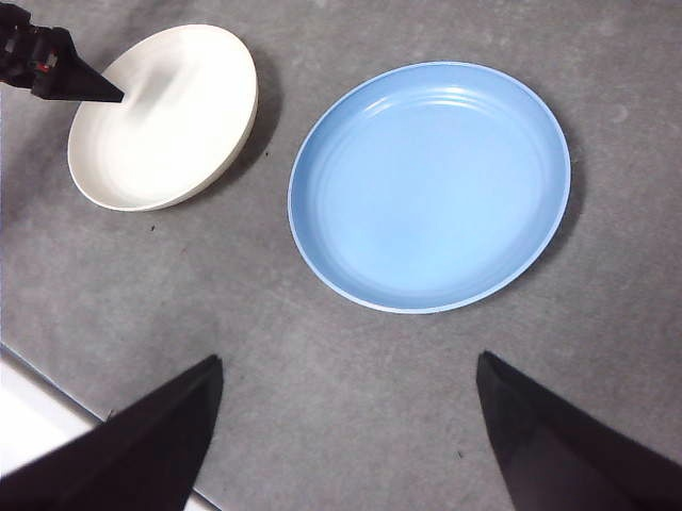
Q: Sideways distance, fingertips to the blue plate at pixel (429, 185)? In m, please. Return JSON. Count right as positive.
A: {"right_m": 0.060}
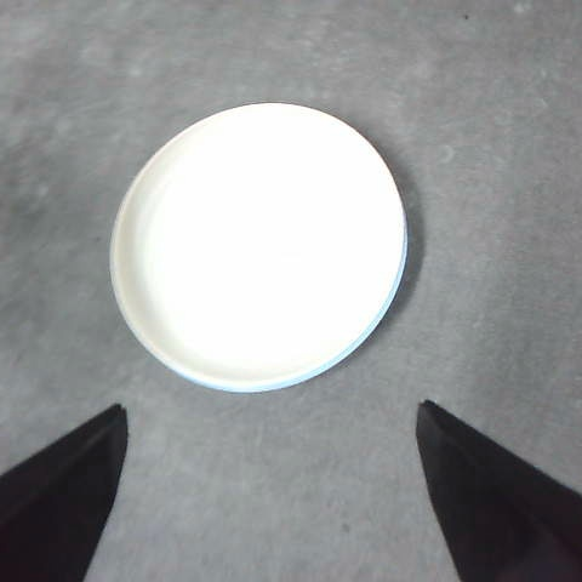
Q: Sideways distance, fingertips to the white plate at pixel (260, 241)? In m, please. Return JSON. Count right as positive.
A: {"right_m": -0.009}
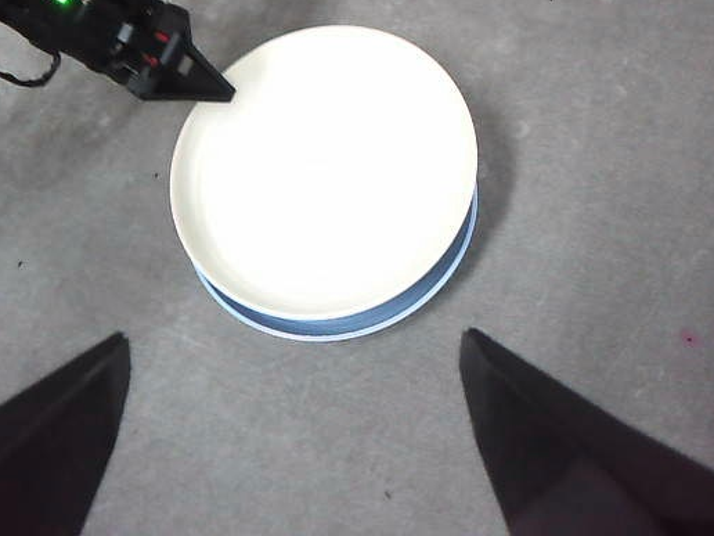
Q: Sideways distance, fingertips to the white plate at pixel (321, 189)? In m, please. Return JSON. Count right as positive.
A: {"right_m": 0.017}
